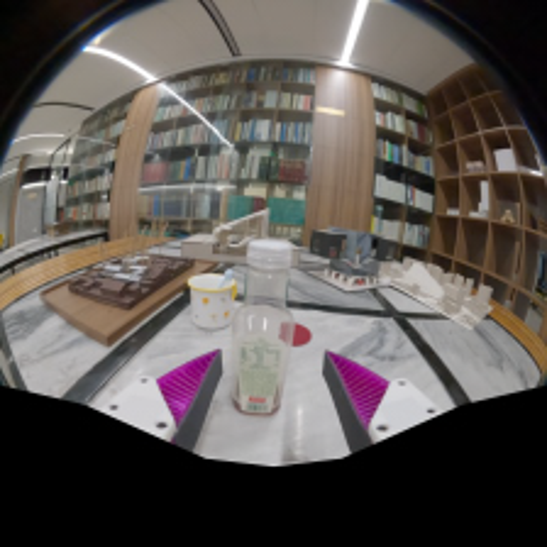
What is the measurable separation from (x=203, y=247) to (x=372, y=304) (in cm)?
71.5

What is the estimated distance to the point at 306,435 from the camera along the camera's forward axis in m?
0.195

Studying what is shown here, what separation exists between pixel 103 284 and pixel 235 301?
369 mm

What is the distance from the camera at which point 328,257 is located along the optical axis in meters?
0.789

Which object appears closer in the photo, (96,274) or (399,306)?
(96,274)

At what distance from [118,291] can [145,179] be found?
2787 mm

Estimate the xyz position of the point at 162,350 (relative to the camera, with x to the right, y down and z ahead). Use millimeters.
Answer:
(-194, 135, 318)

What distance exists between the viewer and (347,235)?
78.7 cm

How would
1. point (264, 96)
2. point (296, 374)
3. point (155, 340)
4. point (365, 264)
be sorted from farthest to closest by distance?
point (264, 96) → point (365, 264) → point (155, 340) → point (296, 374)

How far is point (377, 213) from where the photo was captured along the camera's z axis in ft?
9.100

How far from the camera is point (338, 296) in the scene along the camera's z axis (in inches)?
26.32

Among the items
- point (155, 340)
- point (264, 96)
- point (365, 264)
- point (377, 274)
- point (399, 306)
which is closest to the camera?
point (155, 340)

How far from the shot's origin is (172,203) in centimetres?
244.4

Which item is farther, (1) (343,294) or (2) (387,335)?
(1) (343,294)

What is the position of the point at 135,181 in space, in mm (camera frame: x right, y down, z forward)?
(-1995, -1312, 2383)

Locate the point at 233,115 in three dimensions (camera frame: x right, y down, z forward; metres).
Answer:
(-0.495, -1.909, 2.040)

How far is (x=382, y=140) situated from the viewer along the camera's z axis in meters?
1.961

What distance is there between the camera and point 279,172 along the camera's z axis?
2203 millimetres

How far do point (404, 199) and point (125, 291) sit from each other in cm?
273.5

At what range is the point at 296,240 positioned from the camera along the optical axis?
2420 mm

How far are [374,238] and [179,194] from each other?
95.87 inches

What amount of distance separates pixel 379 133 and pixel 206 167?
2.258m

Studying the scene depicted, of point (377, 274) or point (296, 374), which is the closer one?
point (296, 374)
